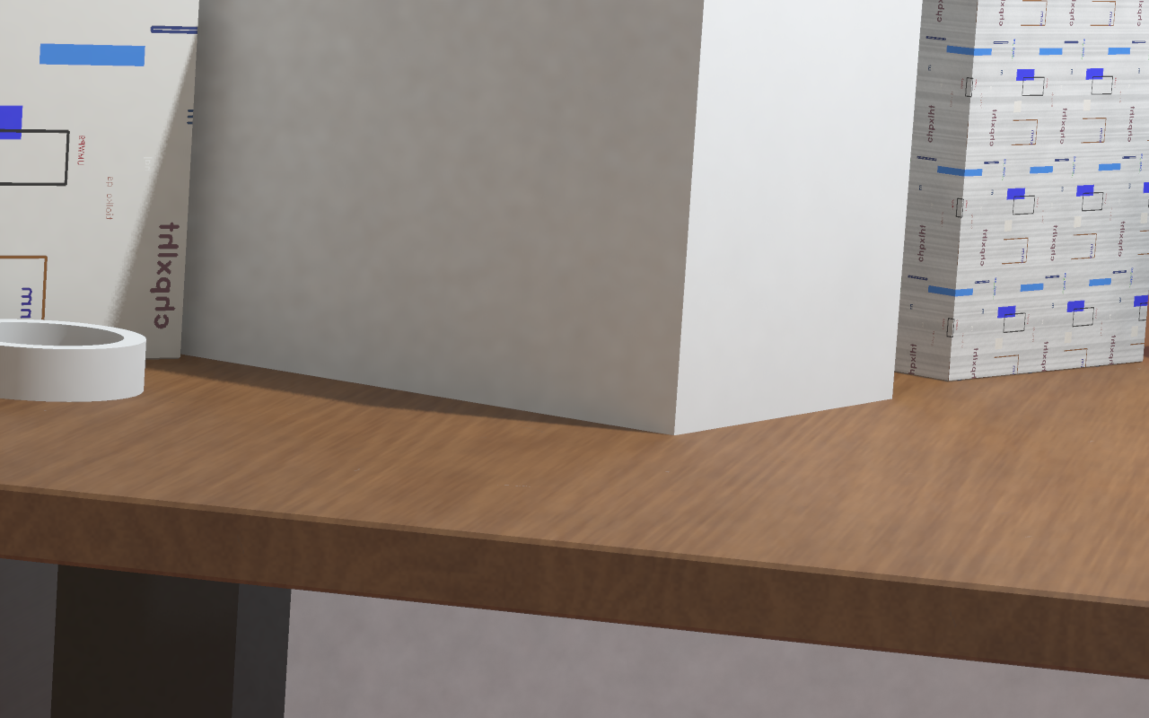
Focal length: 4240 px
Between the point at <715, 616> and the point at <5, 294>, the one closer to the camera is the point at <715, 616>.
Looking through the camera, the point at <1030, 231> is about 2.21m away.
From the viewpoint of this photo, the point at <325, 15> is 2.02m away.
